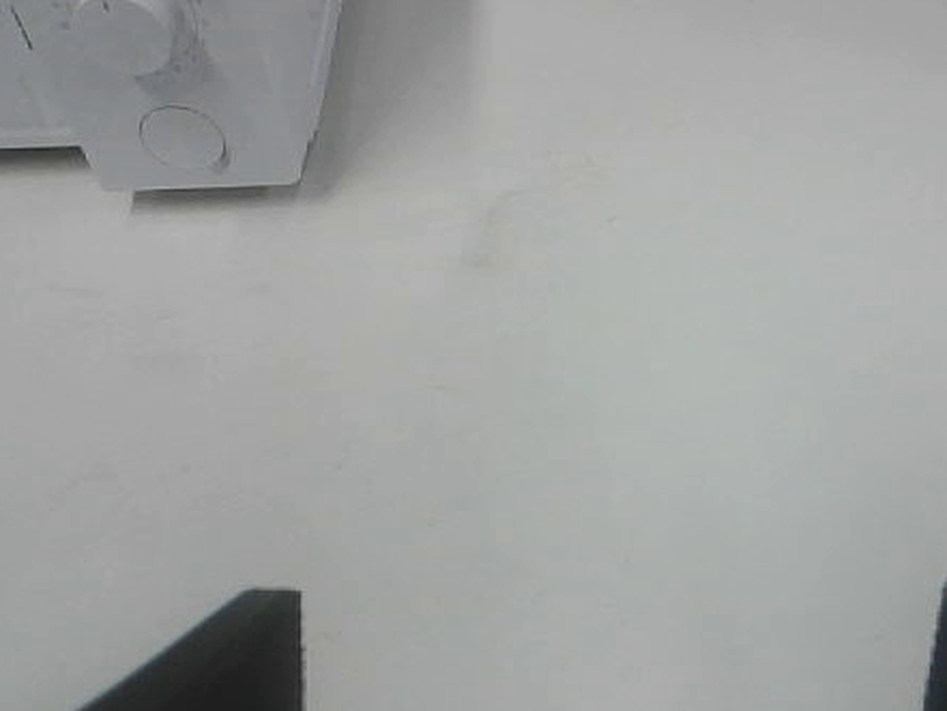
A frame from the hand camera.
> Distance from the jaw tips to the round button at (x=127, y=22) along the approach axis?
34.6 cm.
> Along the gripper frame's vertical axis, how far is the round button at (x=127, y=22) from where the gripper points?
5.3 cm up.
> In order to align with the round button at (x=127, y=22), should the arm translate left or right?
Left.
